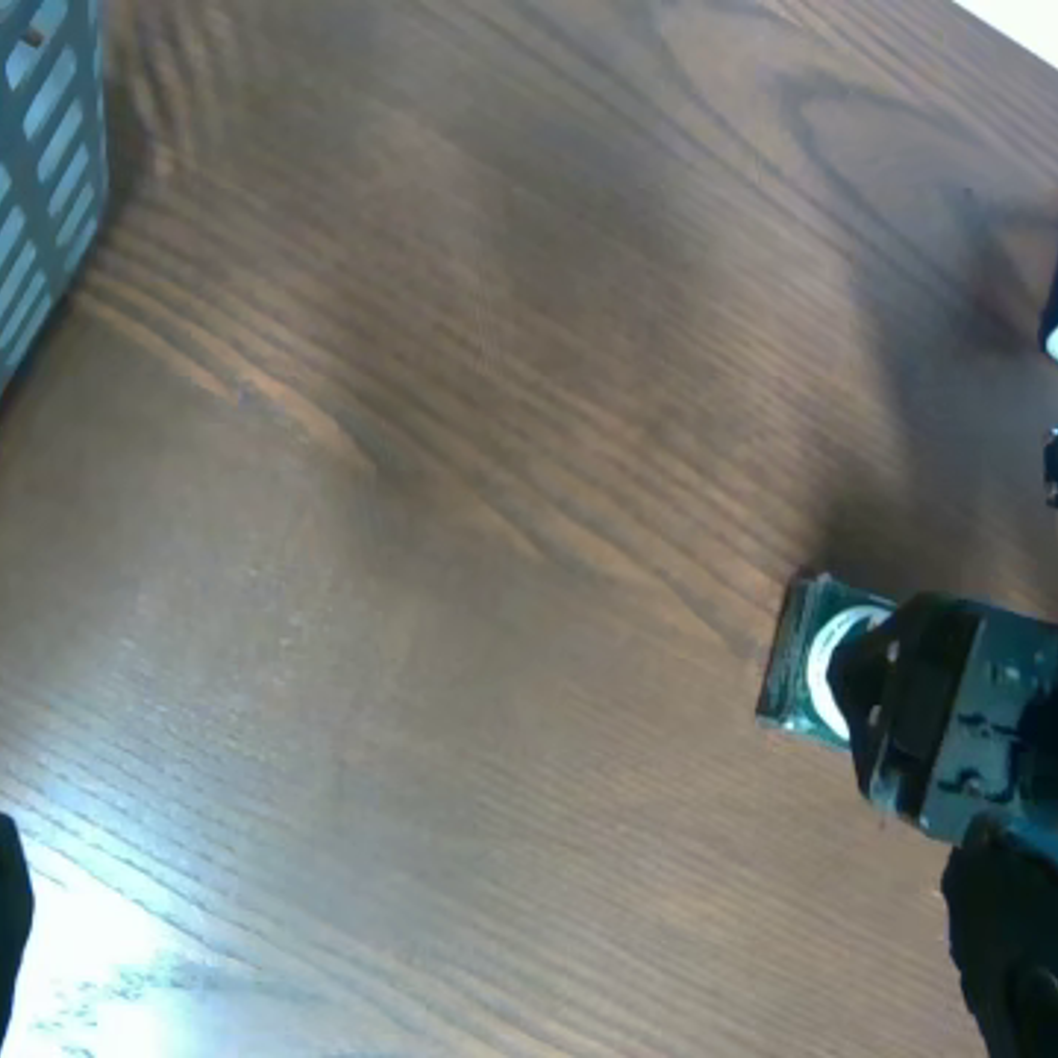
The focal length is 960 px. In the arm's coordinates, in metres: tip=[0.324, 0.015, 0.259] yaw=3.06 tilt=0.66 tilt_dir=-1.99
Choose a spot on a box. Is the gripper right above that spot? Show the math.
Box: at (815, 659)
Spot straight below the gripper: (294, 737)
Error right in the picture ≈ 0.203 m
Error up in the picture ≈ 0.031 m
Picture right, in the arm's axes = (cos(yaw), sin(yaw)) = (cos(3.06), sin(3.06)) = (-0.997, 0.082)
Picture up, in the arm's axes = (-sin(yaw), cos(yaw)) = (-0.082, -0.997)
Move = error right × picture right + error up × picture up = 0.203 × (-0.997, 0.082) + 0.031 × (-0.082, -0.997) = (-0.205, -0.014) m
Target = tip + move = (0.324, 0.015) + (-0.205, -0.014) = (0.119, 0.001) m
Length of the move = √((-0.205)² + (-0.014)²) = 0.205 m
Lined up (within 0.02 m)? 0.205 ≥ 0.02, so no
